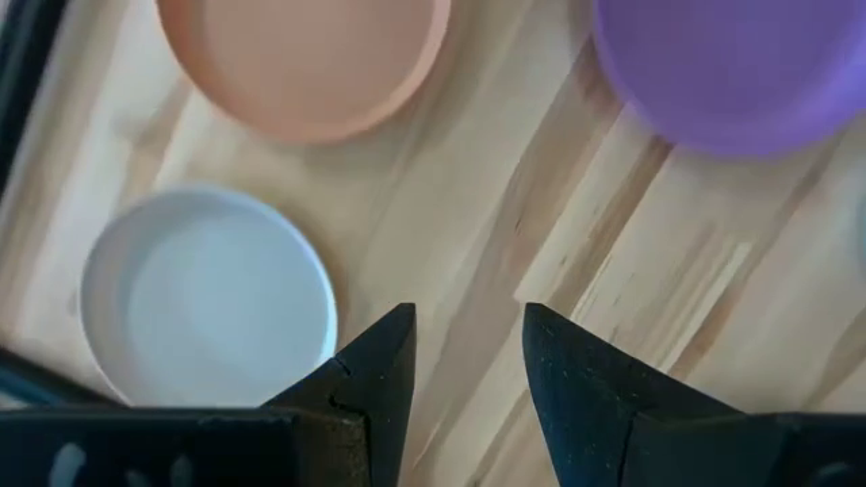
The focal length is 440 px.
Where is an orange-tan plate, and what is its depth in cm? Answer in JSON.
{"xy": [311, 66], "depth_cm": 29.6}
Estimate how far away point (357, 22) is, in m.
0.29
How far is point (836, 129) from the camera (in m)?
0.29
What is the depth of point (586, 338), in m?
0.08
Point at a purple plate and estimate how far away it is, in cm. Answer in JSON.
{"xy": [738, 72], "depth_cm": 28.9}
